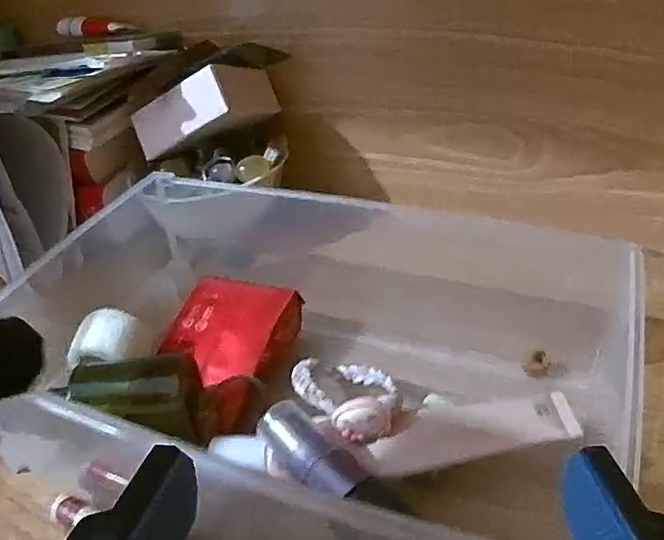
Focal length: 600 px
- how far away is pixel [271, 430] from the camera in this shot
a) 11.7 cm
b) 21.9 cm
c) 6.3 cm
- b
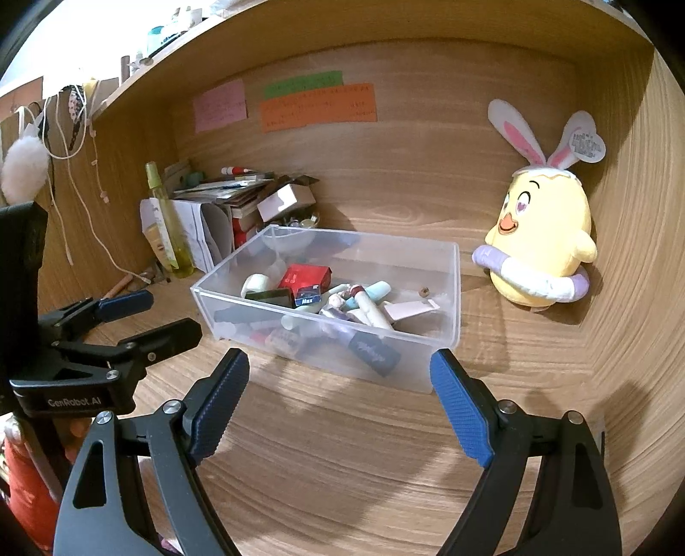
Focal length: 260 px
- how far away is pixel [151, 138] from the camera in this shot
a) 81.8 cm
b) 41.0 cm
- b
